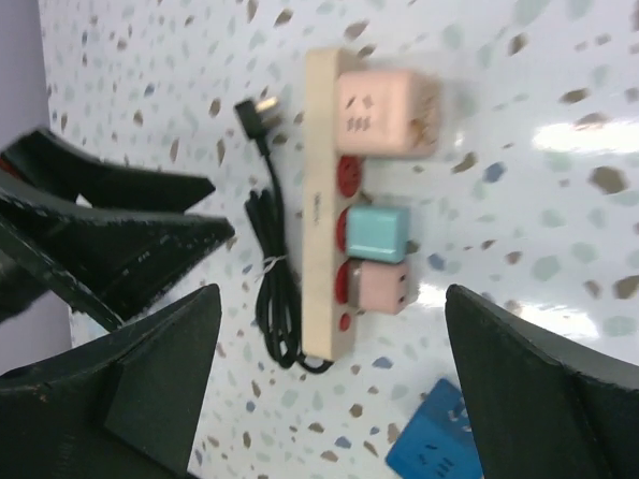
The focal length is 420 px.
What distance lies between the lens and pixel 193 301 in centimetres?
12.6

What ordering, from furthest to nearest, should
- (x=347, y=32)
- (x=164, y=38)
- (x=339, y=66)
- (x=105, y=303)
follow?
(x=164, y=38), (x=347, y=32), (x=339, y=66), (x=105, y=303)

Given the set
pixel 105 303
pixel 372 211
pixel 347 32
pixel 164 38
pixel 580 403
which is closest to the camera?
pixel 580 403

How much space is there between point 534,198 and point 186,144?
35.9 cm

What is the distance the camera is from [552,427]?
0.075 meters

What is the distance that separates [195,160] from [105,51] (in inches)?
8.07

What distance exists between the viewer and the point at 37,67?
2.099 ft

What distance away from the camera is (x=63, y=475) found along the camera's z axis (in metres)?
0.068

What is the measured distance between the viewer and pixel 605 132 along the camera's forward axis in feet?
0.855

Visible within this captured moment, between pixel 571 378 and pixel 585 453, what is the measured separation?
0.012m

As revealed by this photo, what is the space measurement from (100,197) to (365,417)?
293 millimetres

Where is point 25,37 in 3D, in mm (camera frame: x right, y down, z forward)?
(-424, -292, 624)

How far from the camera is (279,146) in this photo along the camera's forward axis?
40.4 centimetres

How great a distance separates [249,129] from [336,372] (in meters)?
0.240

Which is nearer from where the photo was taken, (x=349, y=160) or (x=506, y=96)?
(x=506, y=96)

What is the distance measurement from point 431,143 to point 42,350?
2.317 feet

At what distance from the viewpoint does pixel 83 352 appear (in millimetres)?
89

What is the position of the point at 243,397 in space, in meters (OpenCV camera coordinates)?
(-0.087, 0.181, 0.483)

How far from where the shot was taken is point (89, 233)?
21.2 cm

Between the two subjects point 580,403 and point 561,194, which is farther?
point 561,194

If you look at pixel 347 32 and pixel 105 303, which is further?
pixel 347 32

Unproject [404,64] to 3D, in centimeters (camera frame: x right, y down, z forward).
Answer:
(6.6, -13.6, 32.6)

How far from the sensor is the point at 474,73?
299 mm
